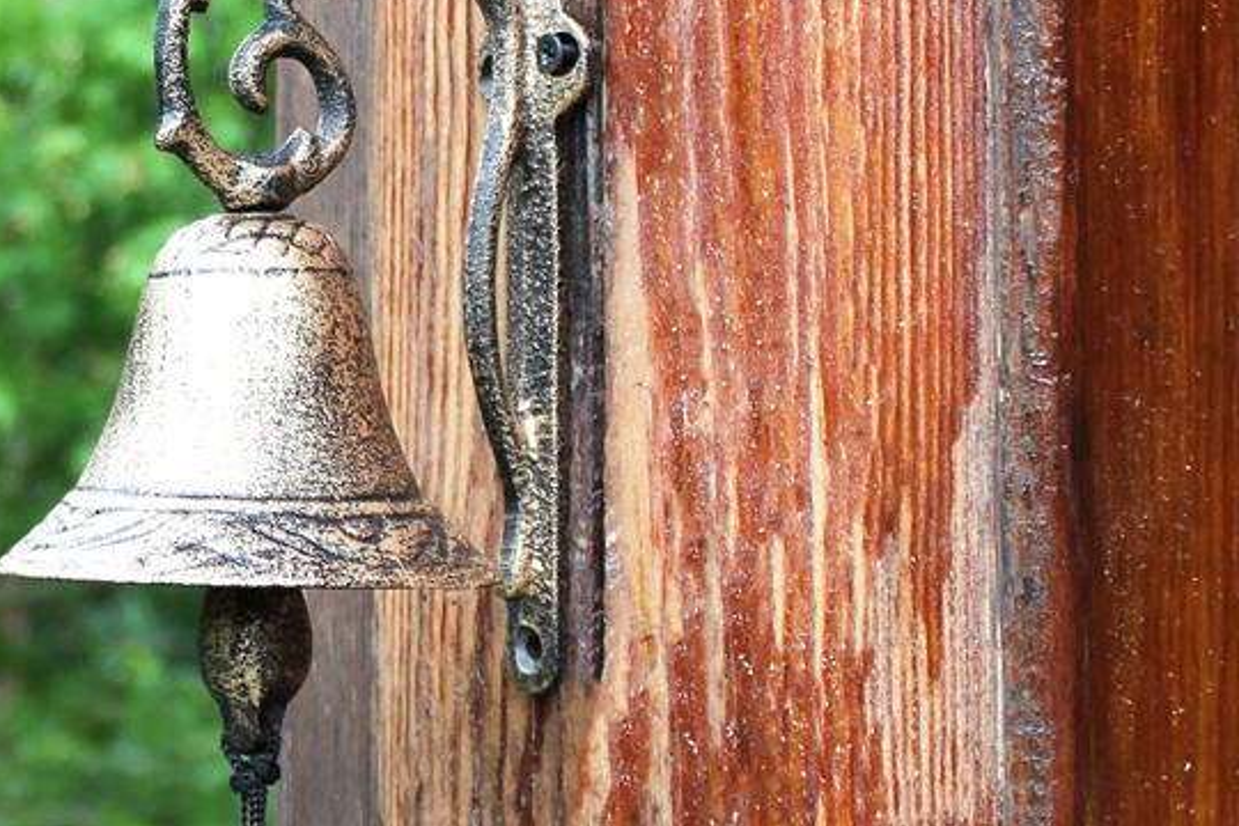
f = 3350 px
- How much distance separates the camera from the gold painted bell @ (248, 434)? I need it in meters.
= 0.701
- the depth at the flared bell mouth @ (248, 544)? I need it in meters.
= 0.680
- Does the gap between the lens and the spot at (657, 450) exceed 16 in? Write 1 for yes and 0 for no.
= 1
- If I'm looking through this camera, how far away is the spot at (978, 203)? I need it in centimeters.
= 64.7
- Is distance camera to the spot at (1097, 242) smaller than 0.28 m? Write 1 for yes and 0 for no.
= 0
